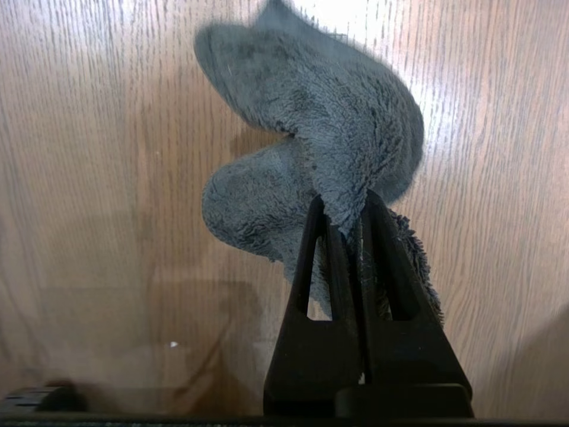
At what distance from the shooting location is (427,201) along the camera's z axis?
18.20 inches

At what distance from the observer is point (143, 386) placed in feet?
1.736

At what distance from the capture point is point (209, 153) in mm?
450

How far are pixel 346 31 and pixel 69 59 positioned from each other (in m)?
0.305

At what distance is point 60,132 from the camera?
0.447 meters

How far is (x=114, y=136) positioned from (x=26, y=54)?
0.120 meters

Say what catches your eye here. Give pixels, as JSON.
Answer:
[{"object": "dark grey-teal cloth", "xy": [325, 125]}]

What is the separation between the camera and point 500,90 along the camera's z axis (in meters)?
0.431

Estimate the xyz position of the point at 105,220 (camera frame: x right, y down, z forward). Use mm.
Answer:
(-216, 8, 471)

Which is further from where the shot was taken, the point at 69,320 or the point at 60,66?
the point at 69,320

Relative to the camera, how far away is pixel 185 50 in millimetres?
423

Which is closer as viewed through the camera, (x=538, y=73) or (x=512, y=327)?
(x=538, y=73)

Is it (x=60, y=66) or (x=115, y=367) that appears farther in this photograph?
(x=115, y=367)

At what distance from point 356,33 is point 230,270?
31.8 cm

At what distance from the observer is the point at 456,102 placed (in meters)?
0.434

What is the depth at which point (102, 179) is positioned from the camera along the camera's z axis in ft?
1.507

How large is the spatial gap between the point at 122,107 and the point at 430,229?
394 millimetres

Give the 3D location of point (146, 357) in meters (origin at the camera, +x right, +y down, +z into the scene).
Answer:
(-0.185, 0.191, 0.518)
